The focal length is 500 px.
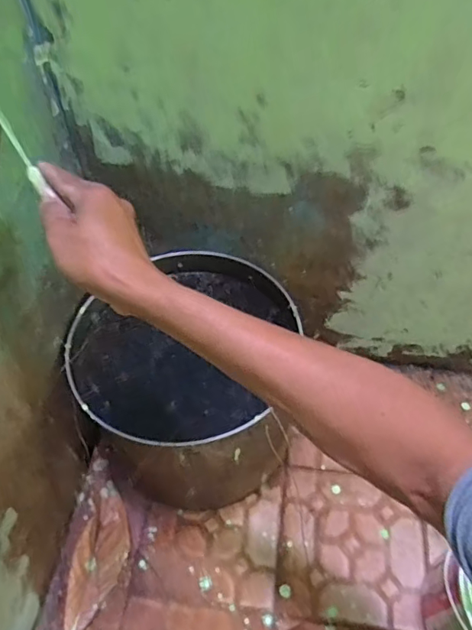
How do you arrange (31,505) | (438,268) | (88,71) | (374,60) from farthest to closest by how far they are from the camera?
(438,268) → (31,505) → (88,71) → (374,60)

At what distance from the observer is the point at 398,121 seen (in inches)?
20.40

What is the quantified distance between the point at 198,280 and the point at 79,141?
24.9cm

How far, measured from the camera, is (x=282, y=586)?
2.212 feet

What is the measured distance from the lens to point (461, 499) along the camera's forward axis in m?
0.265

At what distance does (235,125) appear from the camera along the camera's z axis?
550 mm

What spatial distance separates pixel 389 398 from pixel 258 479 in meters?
0.451

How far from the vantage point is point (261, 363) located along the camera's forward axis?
32.0 cm

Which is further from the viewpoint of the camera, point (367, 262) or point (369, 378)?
point (367, 262)

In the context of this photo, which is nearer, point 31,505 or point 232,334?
point 232,334

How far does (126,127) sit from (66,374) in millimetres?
300

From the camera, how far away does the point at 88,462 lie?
80.1 cm

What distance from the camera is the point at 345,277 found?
28.09 inches

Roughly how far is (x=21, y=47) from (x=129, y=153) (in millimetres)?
155

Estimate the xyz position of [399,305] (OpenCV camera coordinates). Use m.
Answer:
(0.247, -0.014, 0.746)

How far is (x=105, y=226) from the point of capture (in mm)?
340

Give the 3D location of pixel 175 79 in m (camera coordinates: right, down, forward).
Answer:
(-0.064, -0.247, 0.518)

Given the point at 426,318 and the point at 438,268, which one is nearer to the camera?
the point at 438,268

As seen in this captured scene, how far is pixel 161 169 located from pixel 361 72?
25.7 cm

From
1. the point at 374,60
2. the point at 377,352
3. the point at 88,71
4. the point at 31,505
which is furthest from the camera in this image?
the point at 377,352

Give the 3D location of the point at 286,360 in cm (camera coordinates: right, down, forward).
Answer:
(3.2, 2.9, 31.8)

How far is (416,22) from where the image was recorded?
442 millimetres
